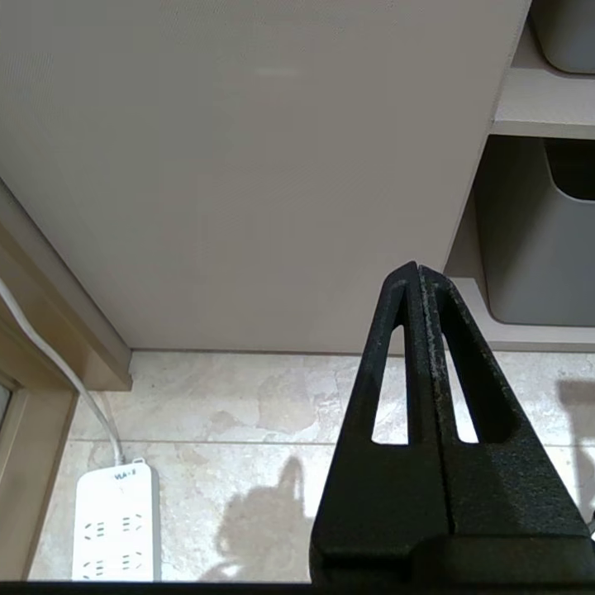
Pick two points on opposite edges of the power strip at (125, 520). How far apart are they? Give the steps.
True size ≈ 10.6 cm
Edge pixels: (74, 520), (158, 520)
Apparent size = 158 - 74 = 84 px
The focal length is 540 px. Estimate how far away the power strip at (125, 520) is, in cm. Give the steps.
Depth = focal length * true size / apparent size = 540 * 10.6 / 84 = 68.1 cm
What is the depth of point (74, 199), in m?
0.493
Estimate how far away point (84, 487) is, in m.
0.696
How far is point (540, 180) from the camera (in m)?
0.586
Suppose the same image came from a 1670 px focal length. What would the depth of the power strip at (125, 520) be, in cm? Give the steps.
Depth = focal length * true size / apparent size = 1670 * 10.6 / 84 = 210.7 cm
